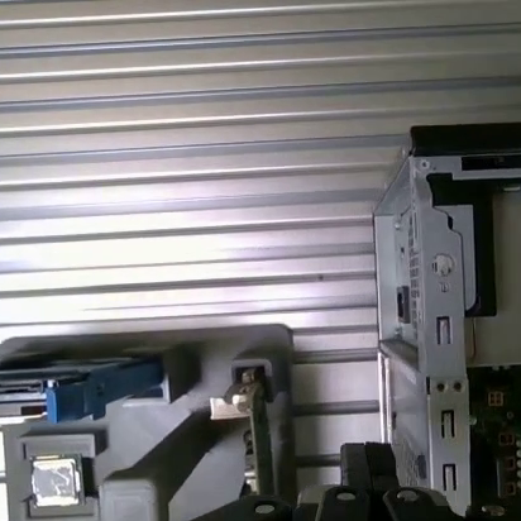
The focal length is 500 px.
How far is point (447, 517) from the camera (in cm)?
10.5
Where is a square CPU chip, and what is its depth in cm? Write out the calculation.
Pixel: (56, 479)
Edges: (57, 455), (57, 506)
Span in the image = 506 − 455 = 51 px
True span ≈ 3.7 cm
Distance = focal length × true span / span in the image = 500 × 3.7 / 51 = 36.3 cm
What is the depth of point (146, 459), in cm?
26.3
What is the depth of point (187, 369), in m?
0.37
